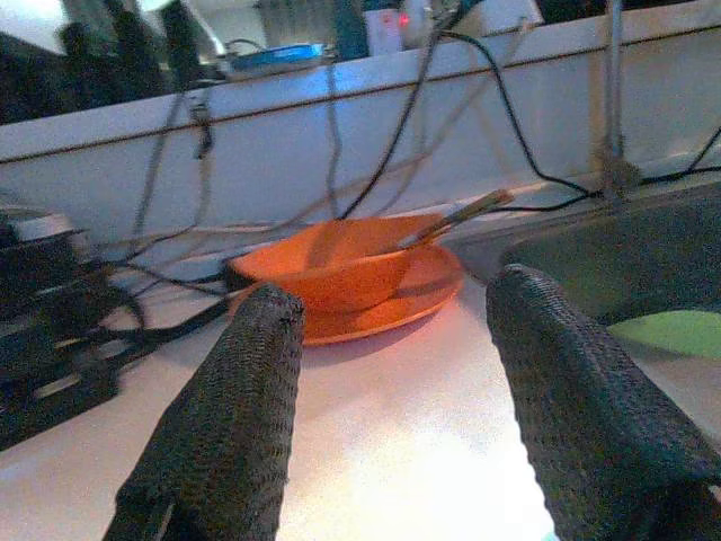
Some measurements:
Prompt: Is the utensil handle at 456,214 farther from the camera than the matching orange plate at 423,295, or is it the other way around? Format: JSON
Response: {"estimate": "matching orange plate"}

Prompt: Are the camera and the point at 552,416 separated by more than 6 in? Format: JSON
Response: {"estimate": false}

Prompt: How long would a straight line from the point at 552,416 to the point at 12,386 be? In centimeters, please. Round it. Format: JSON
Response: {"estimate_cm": 37}

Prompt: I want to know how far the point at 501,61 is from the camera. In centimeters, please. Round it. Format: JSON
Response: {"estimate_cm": 56}

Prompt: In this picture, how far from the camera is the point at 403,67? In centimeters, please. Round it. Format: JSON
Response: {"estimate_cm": 54}

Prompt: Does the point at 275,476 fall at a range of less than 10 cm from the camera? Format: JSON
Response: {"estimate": true}

